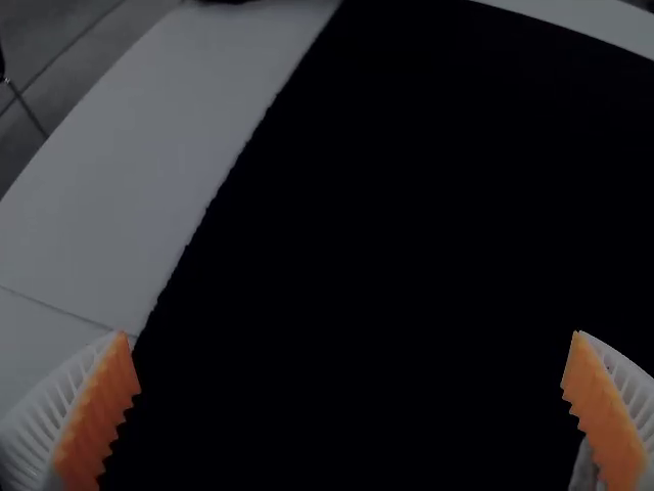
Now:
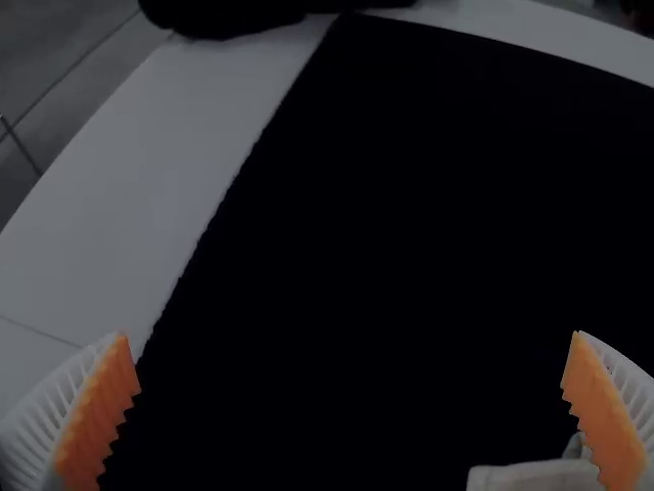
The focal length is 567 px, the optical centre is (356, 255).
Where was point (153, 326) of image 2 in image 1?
[148, 317]
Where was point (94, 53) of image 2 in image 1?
[103, 19]
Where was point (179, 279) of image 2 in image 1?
[174, 269]
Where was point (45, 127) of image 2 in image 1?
[52, 94]
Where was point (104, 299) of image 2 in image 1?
[99, 287]
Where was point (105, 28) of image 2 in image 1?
out of view
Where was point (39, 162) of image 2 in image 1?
[45, 129]
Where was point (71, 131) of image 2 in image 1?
[78, 97]
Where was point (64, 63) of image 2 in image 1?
[73, 30]
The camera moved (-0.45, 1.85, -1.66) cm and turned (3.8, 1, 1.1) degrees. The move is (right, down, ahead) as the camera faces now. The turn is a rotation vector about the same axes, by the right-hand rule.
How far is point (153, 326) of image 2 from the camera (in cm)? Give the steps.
Match in image 1: (148, 317)
Lens distortion: too large to triangulate
Depth by eye ≈ 34.7 cm
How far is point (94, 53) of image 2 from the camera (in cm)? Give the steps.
Match in image 1: (103, 19)
Lens distortion: too large to triangulate
Depth by eye ≈ 219.6 cm
